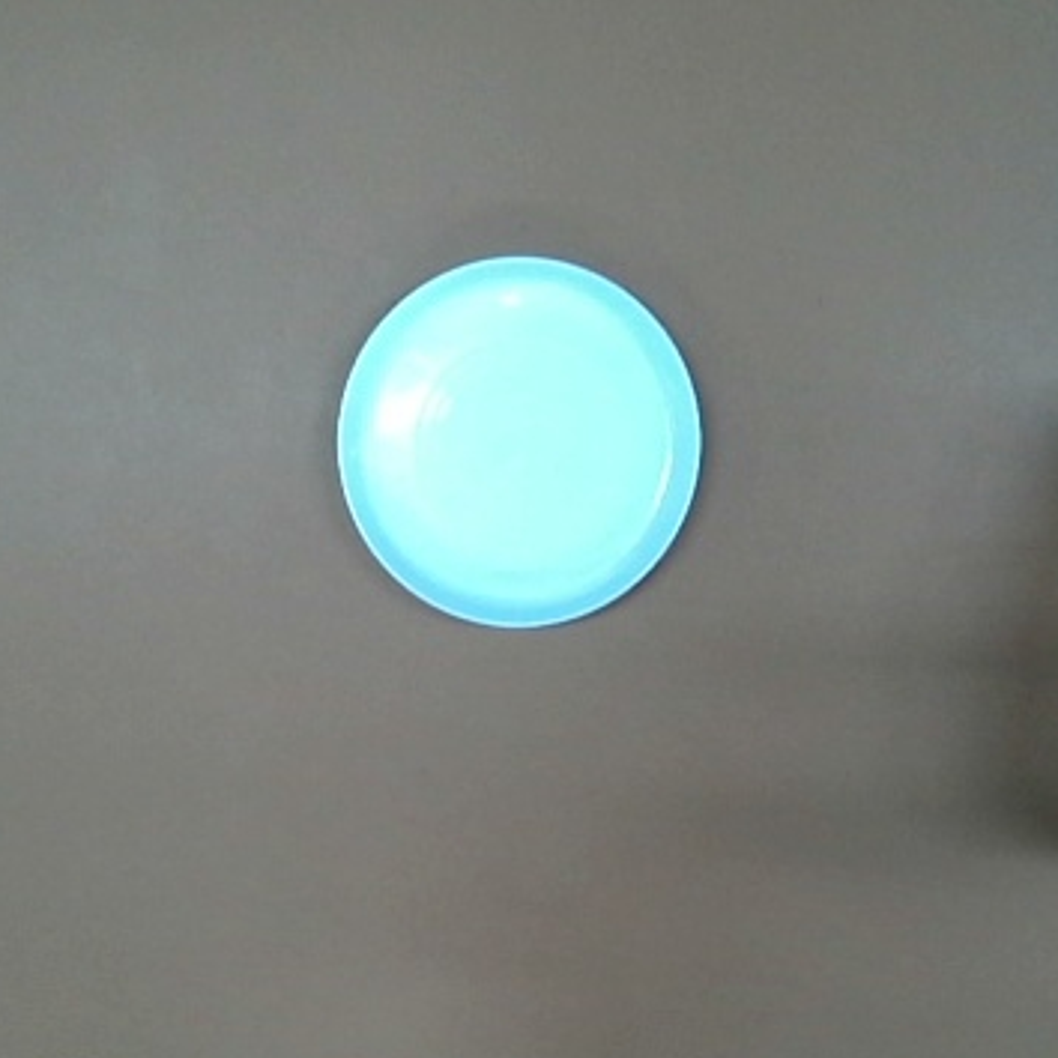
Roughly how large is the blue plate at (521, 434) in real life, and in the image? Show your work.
Actual span ~ 18.5 cm
Opposite edges: (520, 258), (520, 626)
Apparent span = 626 - 258 = 368 px
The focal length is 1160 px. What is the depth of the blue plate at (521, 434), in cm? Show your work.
Depth = focal length * actual span / apparent span = 1160 * 18.5 / 368 = 58.3 cm
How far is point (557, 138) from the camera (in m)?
0.58
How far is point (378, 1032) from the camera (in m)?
0.67
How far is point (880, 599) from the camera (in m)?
0.62
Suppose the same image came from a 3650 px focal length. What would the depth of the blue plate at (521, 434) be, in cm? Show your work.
Depth = focal length * actual span / apparent span = 3650 * 18.5 / 368 = 183.5 cm
